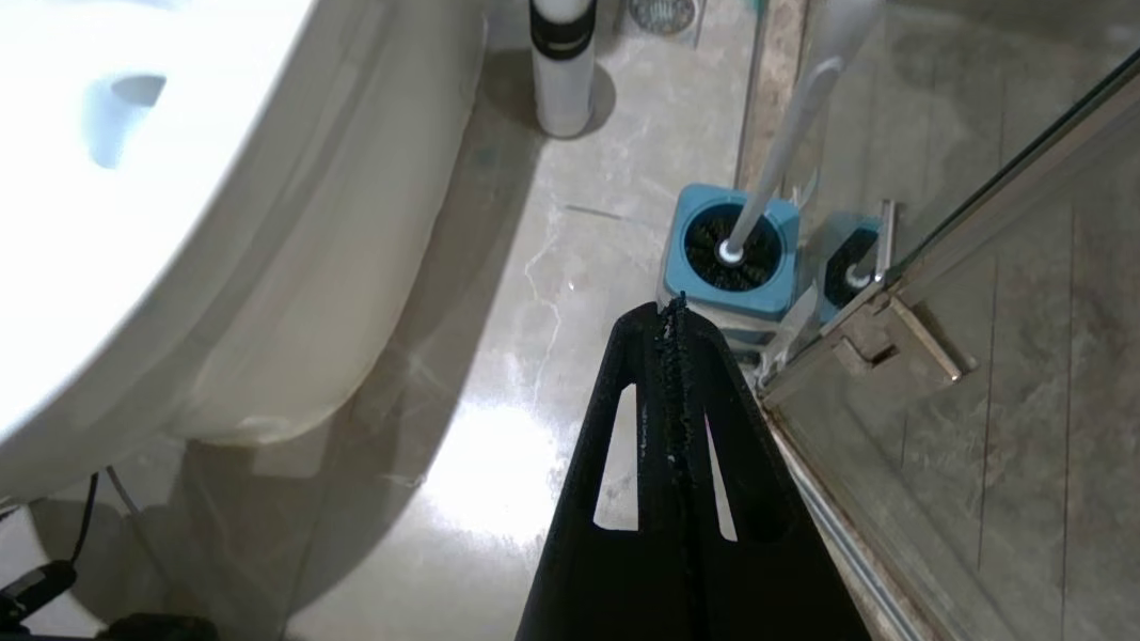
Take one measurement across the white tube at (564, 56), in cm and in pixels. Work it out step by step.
True size ≈ 5.8 cm
Edges: (533, 56), (594, 56)
Size in the image = 594 - 533 = 61 px
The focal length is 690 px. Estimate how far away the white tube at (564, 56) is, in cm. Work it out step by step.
Distance = focal length * true size / size in the image = 690 * 5.8 / 61 = 65.6 cm
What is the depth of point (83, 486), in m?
0.66
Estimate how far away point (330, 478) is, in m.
0.65
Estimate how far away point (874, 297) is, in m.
0.38
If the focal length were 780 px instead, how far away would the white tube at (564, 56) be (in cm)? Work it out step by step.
Distance = focal length * true size / size in the image = 780 * 5.8 / 61 = 74.2 cm
